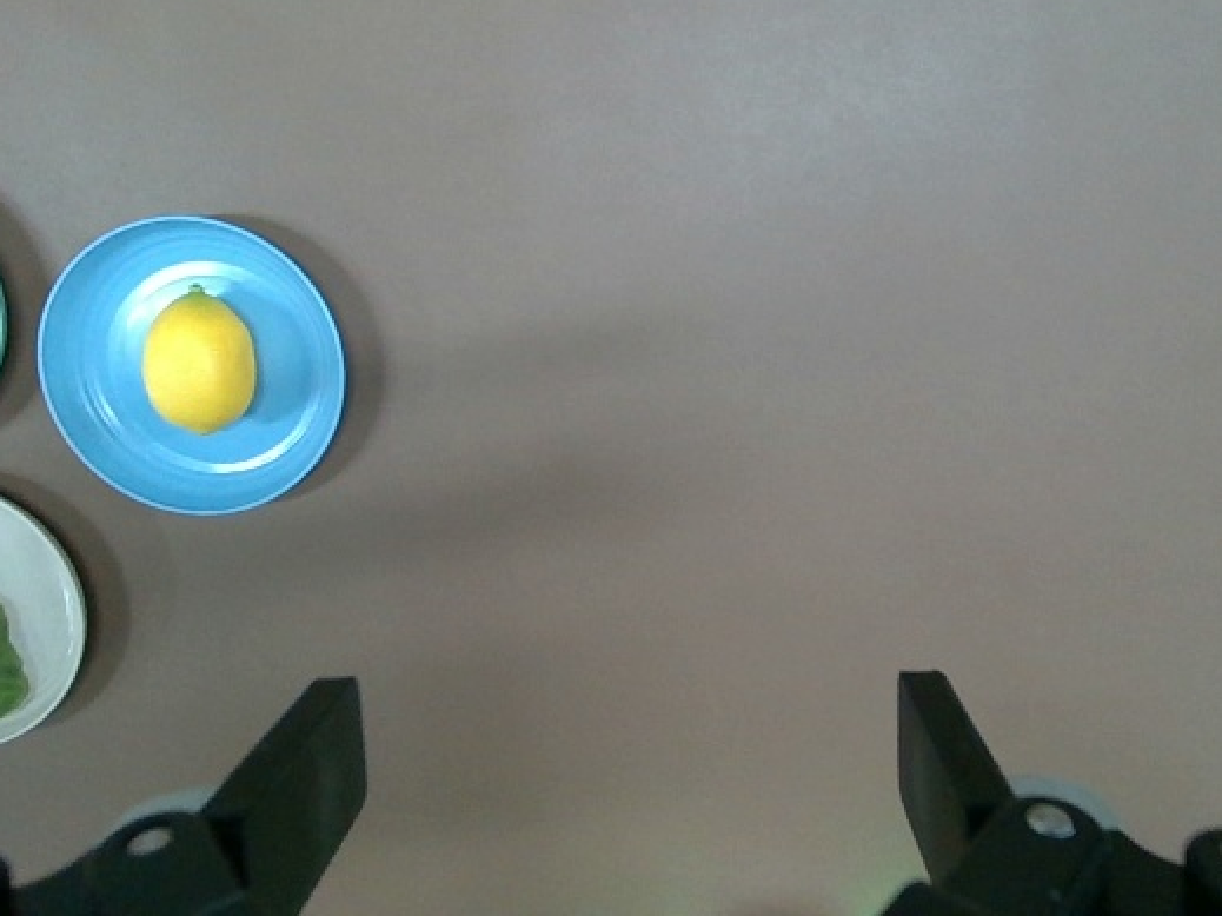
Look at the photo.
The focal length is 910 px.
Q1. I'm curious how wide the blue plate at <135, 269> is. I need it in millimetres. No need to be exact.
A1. 195mm.

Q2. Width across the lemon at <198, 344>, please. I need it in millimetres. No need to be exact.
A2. 68mm.

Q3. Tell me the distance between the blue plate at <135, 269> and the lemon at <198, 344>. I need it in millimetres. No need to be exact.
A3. 90mm.

